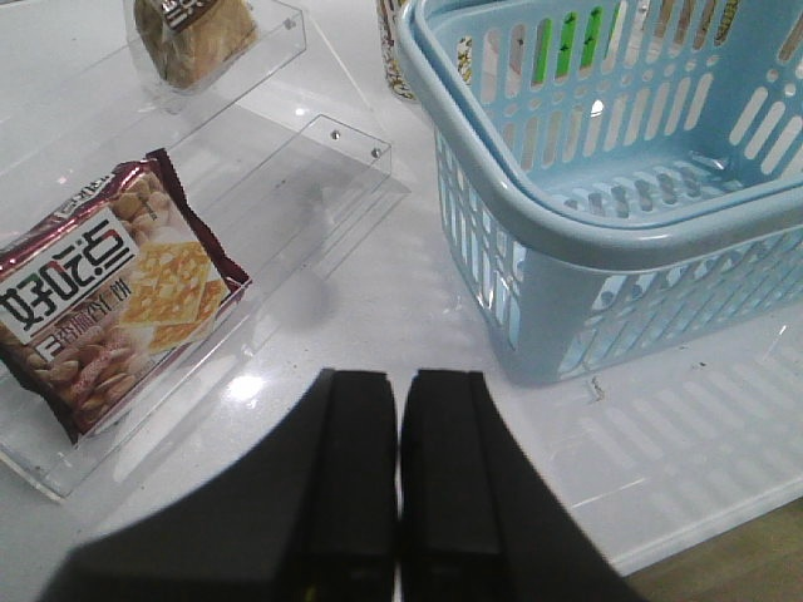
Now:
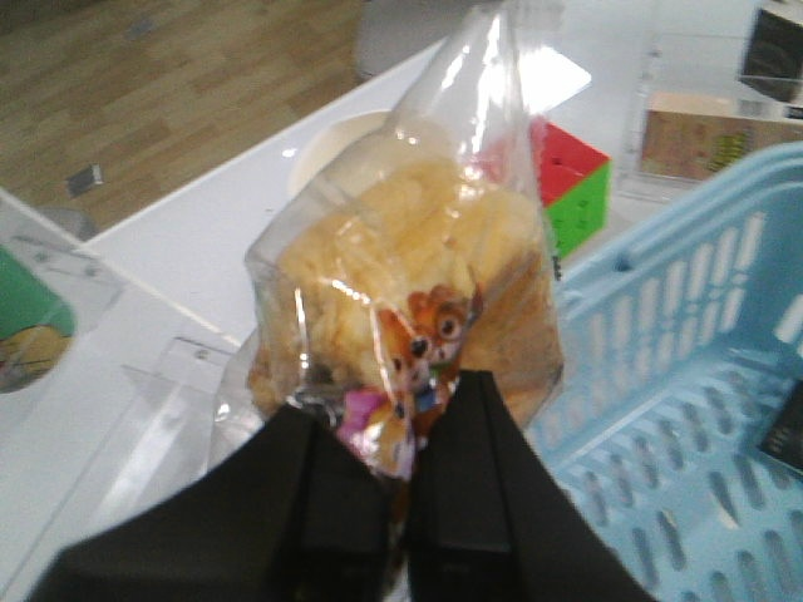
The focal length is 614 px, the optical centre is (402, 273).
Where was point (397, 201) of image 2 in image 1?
out of view
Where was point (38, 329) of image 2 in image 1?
out of view
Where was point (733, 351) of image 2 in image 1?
[687, 153]
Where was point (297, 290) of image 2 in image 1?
out of view
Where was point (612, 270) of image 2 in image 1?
out of view
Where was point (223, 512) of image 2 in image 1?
on the gripper
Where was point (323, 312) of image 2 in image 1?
out of view
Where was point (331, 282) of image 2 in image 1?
out of view
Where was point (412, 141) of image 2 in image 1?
out of view
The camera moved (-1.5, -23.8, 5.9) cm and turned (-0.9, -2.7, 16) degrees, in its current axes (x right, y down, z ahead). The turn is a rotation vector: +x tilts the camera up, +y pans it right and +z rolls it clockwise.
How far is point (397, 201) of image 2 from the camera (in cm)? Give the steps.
Match in image 1: out of view, so can't triangulate
Depth by eye ≈ 11.5 cm
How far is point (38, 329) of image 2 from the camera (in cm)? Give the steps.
Match in image 1: out of view, so can't triangulate
Depth by eye ≈ 34.5 cm
